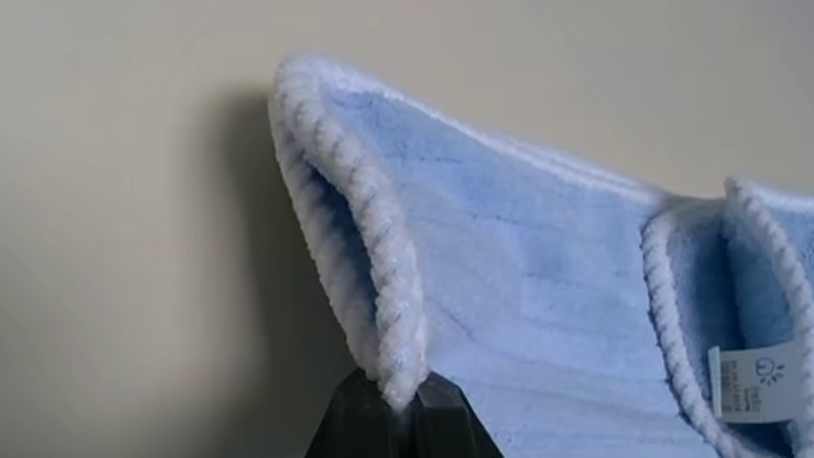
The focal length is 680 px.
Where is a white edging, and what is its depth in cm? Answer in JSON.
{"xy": [399, 311], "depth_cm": 11.1}
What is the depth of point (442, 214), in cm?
13.9
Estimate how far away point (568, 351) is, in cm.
15.2
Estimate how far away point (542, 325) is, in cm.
14.9
